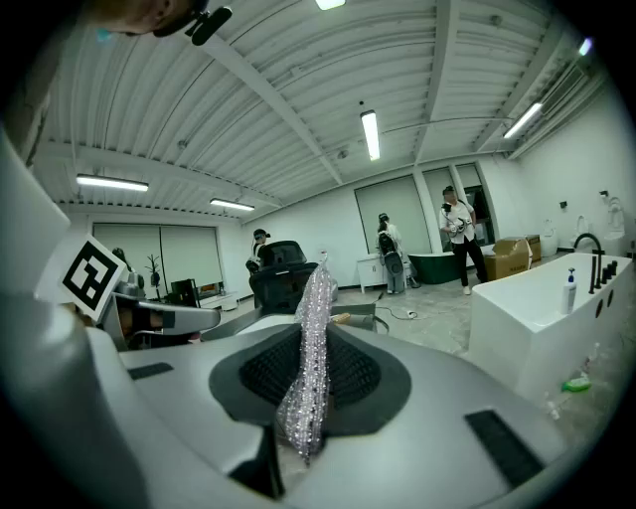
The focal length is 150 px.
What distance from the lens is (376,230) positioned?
3.538 meters

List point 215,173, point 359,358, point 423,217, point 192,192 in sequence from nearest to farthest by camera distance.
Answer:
1. point 359,358
2. point 215,173
3. point 192,192
4. point 423,217

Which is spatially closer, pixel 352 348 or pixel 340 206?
pixel 352 348

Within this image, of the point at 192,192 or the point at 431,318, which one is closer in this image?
the point at 431,318

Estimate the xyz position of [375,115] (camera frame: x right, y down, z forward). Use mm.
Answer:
(701, -1633, 1371)

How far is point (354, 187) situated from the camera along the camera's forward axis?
358.6 cm

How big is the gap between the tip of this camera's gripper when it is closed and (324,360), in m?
0.031

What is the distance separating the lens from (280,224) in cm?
440.8

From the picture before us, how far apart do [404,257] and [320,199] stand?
100.77 inches

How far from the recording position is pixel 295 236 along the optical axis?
4222 mm

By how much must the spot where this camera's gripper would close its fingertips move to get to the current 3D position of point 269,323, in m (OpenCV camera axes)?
(-0.266, 0.366, 0.698)

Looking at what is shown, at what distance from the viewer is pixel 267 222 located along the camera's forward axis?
460.3cm

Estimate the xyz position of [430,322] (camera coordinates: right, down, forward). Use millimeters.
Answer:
(1337, 833, 1417)

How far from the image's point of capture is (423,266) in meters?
2.610

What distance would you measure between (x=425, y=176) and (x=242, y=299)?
252.79 inches

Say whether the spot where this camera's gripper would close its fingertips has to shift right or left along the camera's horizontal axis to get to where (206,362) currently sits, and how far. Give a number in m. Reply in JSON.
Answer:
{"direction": "left", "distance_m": 0.037}

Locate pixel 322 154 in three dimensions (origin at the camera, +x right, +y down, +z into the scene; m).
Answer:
(0.099, -1.674, 2.327)

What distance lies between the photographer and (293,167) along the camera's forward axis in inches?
108.97

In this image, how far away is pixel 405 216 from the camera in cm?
324.9

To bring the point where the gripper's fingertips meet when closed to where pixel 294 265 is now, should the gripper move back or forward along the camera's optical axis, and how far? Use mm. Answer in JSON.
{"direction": "forward", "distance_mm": 897}

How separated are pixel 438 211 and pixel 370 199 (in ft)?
5.552

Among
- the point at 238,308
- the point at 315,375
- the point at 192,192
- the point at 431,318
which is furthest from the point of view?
the point at 238,308

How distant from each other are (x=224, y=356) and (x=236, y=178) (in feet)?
11.291

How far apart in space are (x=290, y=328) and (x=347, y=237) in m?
3.720

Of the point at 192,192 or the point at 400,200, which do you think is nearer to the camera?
the point at 192,192

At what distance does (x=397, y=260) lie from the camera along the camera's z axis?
2.488m

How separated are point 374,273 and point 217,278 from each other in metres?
4.510
